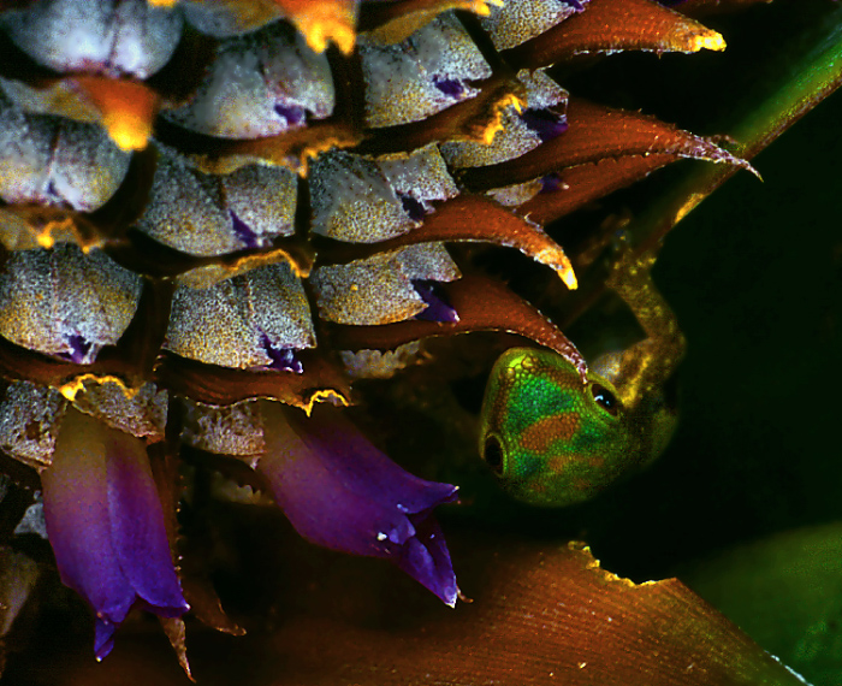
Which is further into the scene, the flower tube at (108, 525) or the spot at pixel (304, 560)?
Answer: The spot at pixel (304, 560)
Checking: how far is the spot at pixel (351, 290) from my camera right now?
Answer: 11.2 cm
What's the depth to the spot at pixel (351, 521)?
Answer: 11.5 cm
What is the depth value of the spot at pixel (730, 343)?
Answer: 14.5 cm
